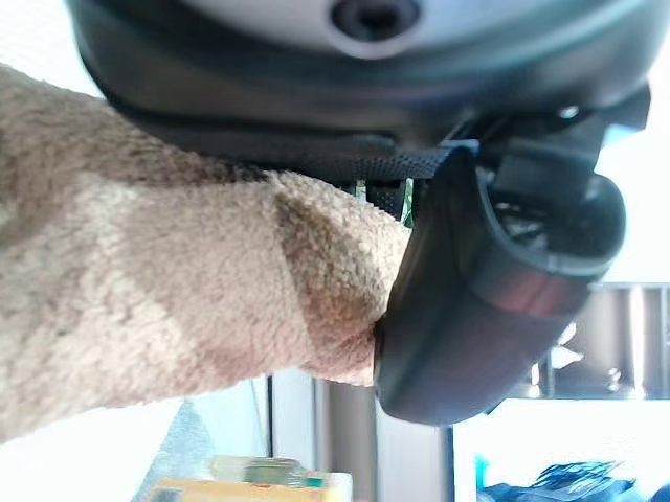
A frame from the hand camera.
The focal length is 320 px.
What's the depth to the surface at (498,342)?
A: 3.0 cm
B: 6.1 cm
B
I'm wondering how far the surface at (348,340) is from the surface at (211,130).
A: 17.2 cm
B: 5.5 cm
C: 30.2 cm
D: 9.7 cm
B
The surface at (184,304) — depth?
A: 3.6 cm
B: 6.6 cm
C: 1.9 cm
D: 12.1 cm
B
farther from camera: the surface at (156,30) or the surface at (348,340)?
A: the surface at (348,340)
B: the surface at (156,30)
A
